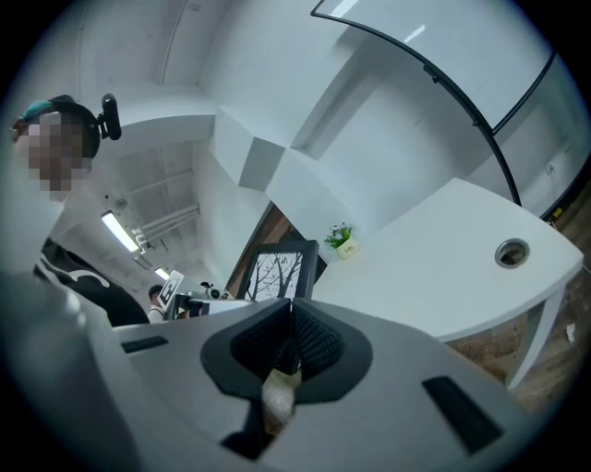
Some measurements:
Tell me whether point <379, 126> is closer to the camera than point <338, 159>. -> Yes.
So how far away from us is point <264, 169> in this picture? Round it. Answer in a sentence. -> Point <264, 169> sits 89 cm from the camera.
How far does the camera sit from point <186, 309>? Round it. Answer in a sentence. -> The z-distance from the camera to point <186, 309> is 17 cm.
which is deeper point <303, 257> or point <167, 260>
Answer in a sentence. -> Measured from the camera, the farther of point <303, 257> and point <167, 260> is point <167, 260>.
